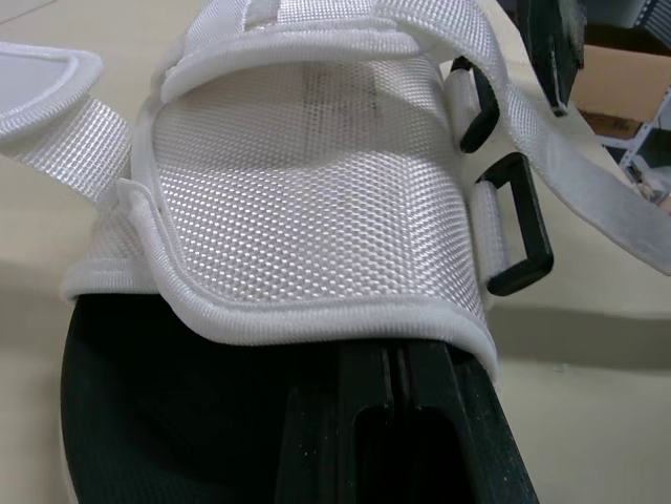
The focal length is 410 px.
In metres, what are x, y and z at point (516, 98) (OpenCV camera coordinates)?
(0.045, -0.038, 0.103)

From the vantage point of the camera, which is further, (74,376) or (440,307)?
(74,376)

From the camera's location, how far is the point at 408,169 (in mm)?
88

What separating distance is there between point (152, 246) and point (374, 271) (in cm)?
4.5

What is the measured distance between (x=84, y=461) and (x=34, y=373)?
1.67 inches

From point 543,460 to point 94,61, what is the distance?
0.159 m

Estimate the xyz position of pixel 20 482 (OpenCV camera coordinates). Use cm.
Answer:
(-7.5, 5.5, 9.6)

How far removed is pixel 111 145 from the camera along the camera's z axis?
10.5 centimetres

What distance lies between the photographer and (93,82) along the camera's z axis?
102mm

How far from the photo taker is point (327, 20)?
0.294 feet

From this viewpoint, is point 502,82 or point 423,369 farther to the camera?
point 502,82

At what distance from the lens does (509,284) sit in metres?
0.088

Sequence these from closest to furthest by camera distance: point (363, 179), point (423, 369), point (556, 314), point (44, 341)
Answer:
point (423, 369) < point (363, 179) < point (44, 341) < point (556, 314)

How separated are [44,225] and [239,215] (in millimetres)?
114

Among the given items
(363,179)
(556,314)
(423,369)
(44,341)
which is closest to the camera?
(423,369)

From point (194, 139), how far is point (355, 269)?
53mm

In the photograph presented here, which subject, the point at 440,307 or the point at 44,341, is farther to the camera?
the point at 44,341

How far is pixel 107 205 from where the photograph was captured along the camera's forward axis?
97 mm

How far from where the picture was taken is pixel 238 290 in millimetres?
73

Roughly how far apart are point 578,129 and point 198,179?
0.844ft

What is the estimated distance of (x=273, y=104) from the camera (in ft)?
0.311

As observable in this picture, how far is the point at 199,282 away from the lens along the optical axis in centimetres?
7.5

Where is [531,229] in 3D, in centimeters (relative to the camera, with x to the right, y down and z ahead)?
(4.2, -0.5, 8.9)
